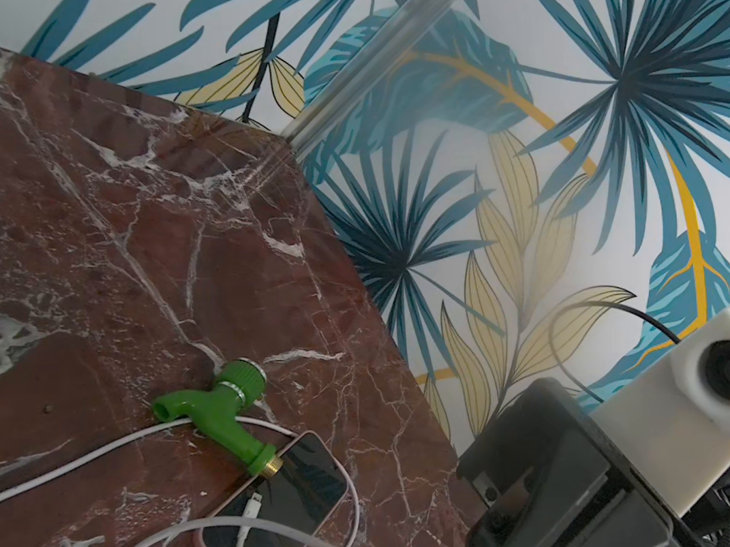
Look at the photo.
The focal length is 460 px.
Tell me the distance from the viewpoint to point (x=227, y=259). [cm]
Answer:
Roughly 56.1 centimetres.
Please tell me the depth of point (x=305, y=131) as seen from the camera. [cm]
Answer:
Approximately 83.4 centimetres.
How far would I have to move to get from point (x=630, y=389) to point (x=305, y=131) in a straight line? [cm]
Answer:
It comes to 74.4 centimetres.
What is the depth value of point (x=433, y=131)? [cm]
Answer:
Its depth is about 73.3 centimetres.
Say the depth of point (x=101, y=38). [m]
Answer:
It's roughly 0.571 metres from the lens.
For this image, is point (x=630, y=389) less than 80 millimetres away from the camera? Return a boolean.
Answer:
false
